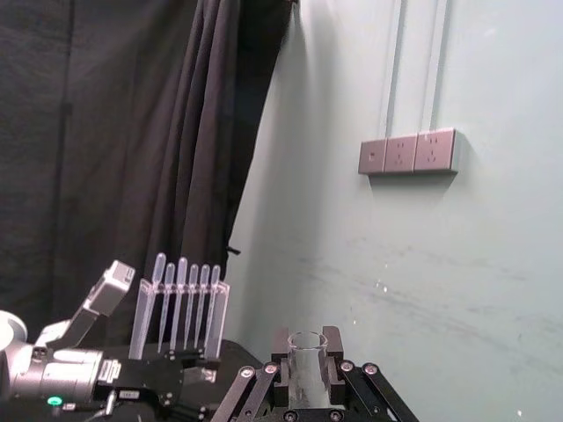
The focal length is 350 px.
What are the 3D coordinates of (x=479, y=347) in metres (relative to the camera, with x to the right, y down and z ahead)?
(0.383, 0.258, 0.675)

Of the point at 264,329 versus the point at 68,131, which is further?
the point at 264,329

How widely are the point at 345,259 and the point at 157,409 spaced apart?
0.698 m

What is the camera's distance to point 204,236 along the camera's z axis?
3.313 ft

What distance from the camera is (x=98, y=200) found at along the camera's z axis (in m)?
1.159

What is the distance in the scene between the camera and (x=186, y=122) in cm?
112.8

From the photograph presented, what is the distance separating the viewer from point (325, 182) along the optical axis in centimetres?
112.9

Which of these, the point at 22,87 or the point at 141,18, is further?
the point at 141,18

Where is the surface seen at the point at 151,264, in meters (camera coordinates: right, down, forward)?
(-0.414, 0.148, 1.073)

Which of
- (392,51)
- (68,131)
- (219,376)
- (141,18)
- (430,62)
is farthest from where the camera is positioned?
(141,18)

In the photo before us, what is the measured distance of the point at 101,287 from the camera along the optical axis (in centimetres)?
34.7

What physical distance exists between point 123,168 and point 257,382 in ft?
3.972

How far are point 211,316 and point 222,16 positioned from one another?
3.231ft

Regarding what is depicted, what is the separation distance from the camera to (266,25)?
1417 mm

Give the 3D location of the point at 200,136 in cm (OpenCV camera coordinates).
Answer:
(-26.3, -24.7, 106.9)

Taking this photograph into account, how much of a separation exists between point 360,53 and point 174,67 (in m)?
0.663

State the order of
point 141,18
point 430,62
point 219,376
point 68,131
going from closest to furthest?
point 219,376
point 430,62
point 68,131
point 141,18

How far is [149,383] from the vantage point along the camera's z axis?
1.342ft

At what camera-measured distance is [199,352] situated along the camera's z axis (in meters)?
0.486

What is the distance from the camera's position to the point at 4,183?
3.404 ft

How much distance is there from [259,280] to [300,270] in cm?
25.3

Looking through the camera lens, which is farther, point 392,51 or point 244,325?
point 244,325

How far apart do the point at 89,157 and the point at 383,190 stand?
94.8cm
